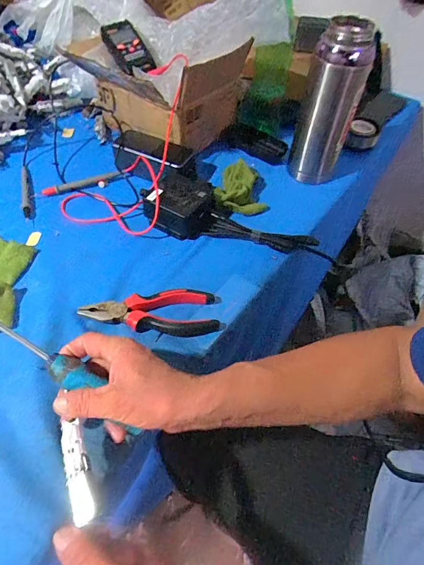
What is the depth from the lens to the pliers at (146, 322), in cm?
43.9
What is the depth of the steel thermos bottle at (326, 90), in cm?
54.8
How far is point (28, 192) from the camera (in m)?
0.569
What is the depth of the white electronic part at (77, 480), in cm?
30.8
